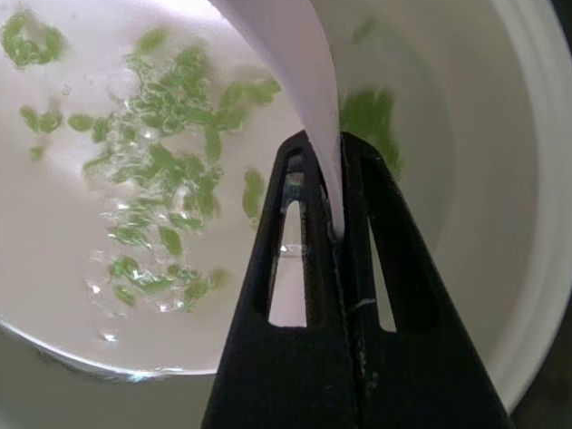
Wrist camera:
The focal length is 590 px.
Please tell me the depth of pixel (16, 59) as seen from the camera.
Approx. 15.2 centimeters.
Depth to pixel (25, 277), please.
Approx. 16.1 centimeters.
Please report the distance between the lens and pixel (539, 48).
Approx. 17.1 centimeters.
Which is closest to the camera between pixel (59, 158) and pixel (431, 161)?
Pixel (59, 158).
